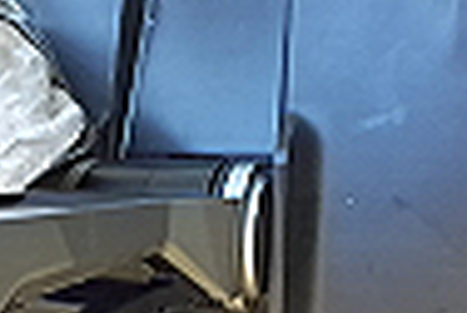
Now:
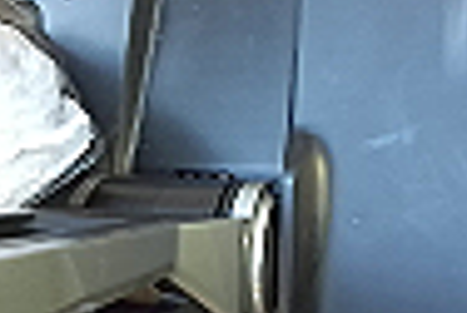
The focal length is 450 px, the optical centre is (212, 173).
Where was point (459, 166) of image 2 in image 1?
[448, 146]
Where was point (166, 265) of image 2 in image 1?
[156, 239]
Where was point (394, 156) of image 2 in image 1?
[385, 137]
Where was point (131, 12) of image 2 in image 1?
out of view
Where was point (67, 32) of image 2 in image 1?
[58, 19]
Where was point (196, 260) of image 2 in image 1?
[186, 235]
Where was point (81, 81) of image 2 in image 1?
[71, 71]
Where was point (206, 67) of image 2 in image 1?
[198, 52]
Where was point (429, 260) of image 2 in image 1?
[420, 239]
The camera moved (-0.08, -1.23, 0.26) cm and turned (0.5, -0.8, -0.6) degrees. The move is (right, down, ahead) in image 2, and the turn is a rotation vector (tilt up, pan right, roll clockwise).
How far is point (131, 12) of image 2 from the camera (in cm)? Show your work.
In image 1: out of view, so can't triangulate
Estimated depth ≈ 51.3 cm
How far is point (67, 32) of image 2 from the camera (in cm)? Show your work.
In image 1: (58, 19)
Lens distortion: small
Without the rotation = (58, 19) rotated by (-0.5, 0.8, 0.6) degrees = (67, 23)
Shift in y = 23 - 32 = -9 px, too small to triangulate
Estimated depth ≈ 53.6 cm
